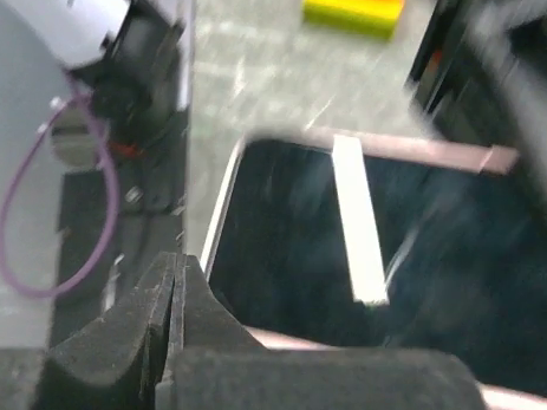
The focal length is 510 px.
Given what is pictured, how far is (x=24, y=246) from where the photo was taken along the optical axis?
465 mm

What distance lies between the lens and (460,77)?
7.41 inches

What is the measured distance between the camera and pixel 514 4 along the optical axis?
170mm

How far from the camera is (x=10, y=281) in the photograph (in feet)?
1.474

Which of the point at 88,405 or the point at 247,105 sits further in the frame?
the point at 247,105

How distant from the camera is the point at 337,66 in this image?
0.535 m

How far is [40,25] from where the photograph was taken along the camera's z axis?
34.9 centimetres

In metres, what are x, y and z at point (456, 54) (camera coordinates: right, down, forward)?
(0.060, -0.050, 0.182)

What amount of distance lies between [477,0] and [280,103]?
0.358m

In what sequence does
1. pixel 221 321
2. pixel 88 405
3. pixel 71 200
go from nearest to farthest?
1. pixel 88 405
2. pixel 221 321
3. pixel 71 200

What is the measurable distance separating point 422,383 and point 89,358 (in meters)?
0.053

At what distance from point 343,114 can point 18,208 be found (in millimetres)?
335

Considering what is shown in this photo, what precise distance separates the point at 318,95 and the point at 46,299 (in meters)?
0.327

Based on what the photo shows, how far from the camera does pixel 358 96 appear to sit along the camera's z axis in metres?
0.519

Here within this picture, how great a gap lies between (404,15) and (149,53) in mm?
293

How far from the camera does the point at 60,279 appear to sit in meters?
0.451

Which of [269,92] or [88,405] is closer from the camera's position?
[88,405]

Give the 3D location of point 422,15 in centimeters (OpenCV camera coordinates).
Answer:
(15.1, -19.5, 55.4)

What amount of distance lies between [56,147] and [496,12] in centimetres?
44.8

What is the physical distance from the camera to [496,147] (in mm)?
184

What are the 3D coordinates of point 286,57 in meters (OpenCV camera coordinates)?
(0.012, -0.154, 0.543)

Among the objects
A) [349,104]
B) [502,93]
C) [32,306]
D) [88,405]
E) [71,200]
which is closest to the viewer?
[88,405]

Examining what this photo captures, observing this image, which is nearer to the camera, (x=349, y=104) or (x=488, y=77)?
(x=488, y=77)
